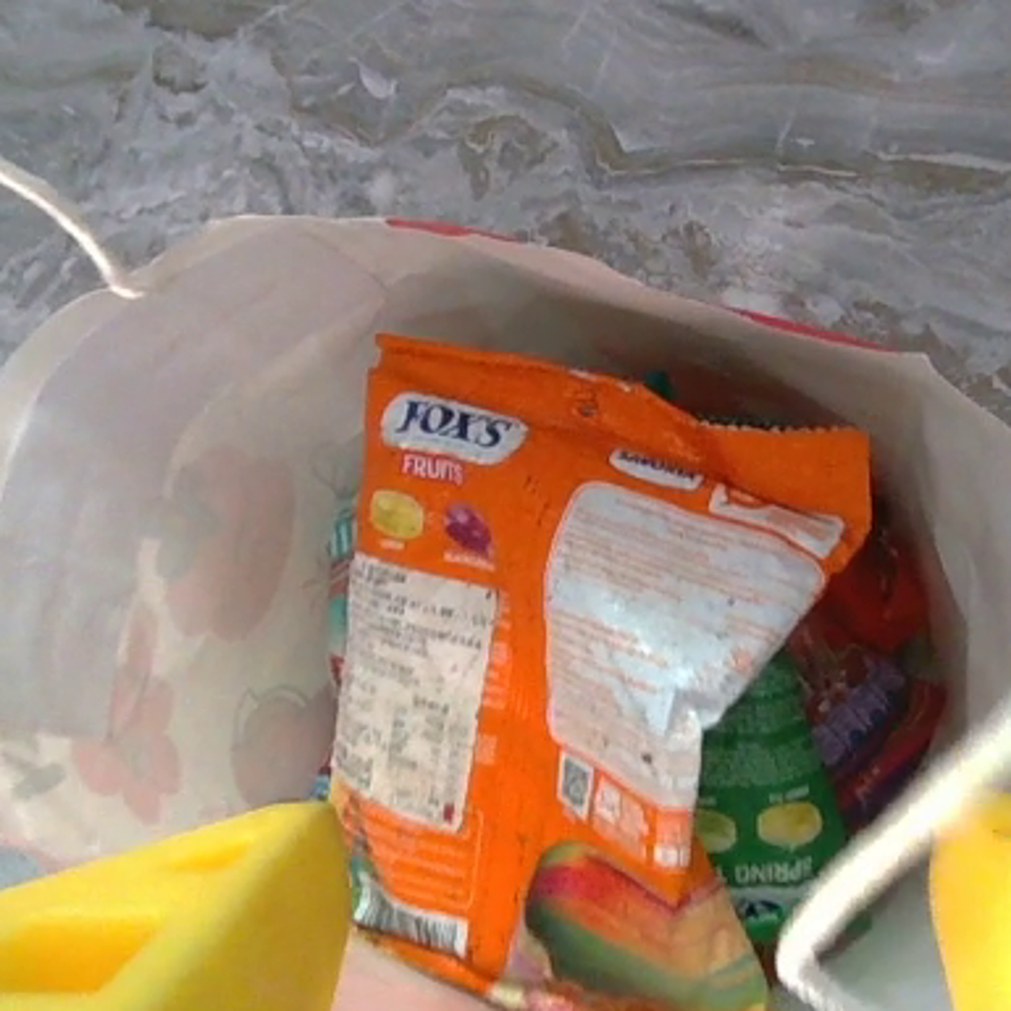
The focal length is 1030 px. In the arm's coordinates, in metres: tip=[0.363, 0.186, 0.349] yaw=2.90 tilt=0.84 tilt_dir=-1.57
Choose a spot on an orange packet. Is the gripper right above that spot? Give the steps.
Orange packet: at (547, 670)
Going straight down, the gripper lands at: (829, 845)
Error right in the picture ≈ -0.053 m
Error up in the picture ≈ 0.038 m
Picture right, in the arm's axes = (cos(yaw), sin(yaw)) = (cos(2.90), sin(2.90)) = (-0.971, 0.239)
Picture up, in the arm's axes = (-sin(yaw), cos(yaw)) = (-0.239, -0.971)
Move = error right × picture right + error up × picture up = -0.053 × (-0.971, 0.239) + 0.038 × (-0.239, -0.971) = (0.042, -0.050) m
Target = tip + move = (0.363, 0.186) + (0.042, -0.050) = (0.405, 0.136) m
Distance to move = √(0.042² + (-0.050)²) = 0.065 m
Lined up (within 0.02 m)? 0.065 ≥ 0.02, so no
